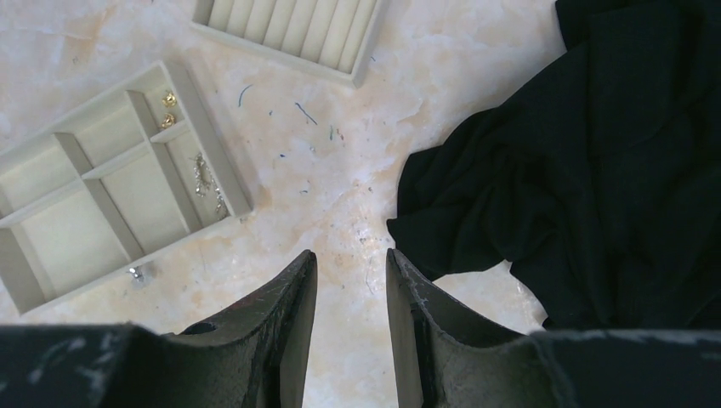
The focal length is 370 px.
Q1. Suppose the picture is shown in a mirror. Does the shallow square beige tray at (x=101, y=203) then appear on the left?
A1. no

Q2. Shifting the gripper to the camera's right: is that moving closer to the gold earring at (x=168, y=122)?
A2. no

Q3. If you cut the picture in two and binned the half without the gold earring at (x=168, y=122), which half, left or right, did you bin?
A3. right

